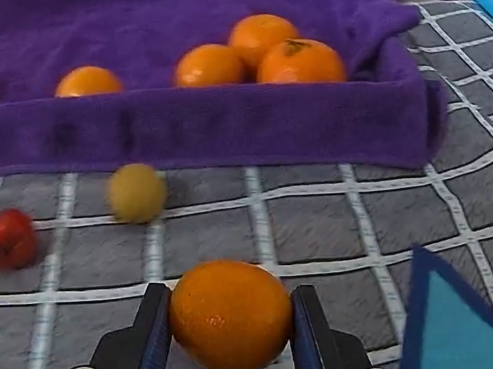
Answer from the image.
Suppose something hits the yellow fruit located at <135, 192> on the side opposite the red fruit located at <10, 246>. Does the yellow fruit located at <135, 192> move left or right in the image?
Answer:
left
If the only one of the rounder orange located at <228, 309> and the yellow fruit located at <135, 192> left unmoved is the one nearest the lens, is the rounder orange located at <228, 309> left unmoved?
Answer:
yes
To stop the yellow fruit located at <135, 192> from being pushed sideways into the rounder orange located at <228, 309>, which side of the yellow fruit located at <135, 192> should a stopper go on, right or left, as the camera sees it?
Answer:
right
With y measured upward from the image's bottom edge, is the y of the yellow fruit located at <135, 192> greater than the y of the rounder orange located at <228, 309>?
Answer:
yes
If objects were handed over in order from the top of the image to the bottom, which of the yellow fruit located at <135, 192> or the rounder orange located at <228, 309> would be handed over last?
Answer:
the rounder orange
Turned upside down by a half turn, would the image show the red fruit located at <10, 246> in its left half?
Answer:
no
